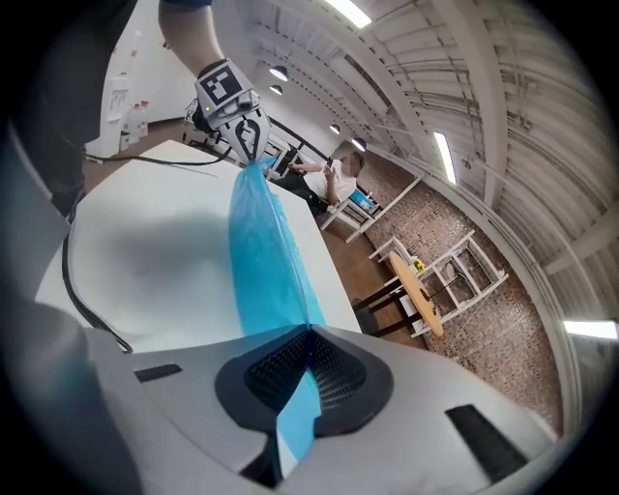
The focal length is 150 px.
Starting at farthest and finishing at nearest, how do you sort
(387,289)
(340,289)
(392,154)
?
(392,154) > (387,289) > (340,289)

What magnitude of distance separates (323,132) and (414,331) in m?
7.453

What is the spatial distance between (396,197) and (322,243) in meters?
4.318

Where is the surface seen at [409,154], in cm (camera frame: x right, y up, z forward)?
(285.6, 278.6, 328.4)

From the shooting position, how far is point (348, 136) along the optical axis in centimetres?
553.4

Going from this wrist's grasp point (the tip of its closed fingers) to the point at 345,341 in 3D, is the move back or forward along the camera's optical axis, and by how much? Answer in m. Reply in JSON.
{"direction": "back", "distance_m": 0.030}

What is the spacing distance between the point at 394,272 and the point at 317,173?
307.1cm

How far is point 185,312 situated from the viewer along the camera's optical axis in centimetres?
14.0

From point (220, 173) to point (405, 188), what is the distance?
4628 millimetres

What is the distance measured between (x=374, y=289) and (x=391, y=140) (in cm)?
469.2

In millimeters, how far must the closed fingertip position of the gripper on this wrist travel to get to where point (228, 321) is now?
130

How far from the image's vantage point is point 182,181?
0.259m

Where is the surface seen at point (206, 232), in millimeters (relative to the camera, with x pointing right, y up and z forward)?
(-191, 33, 234)

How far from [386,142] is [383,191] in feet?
5.594

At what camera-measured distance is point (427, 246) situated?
9.356ft

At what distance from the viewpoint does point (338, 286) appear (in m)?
0.385

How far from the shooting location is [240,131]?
22.4cm

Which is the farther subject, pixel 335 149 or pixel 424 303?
pixel 335 149

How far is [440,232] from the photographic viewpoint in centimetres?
266.3

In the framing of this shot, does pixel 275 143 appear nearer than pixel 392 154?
Yes

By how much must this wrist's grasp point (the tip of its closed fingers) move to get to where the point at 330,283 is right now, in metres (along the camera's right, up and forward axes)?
(0.058, -0.034, 0.266)

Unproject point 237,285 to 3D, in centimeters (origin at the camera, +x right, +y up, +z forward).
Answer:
(-11.0, -5.3, 20.4)

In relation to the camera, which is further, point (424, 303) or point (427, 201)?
point (427, 201)

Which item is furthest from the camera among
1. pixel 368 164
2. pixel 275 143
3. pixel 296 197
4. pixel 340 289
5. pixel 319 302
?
pixel 368 164

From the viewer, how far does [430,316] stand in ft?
3.261

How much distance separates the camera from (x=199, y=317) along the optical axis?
5.87 inches

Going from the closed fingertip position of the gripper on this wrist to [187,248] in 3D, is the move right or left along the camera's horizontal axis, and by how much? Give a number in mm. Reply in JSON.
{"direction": "left", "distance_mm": 189}
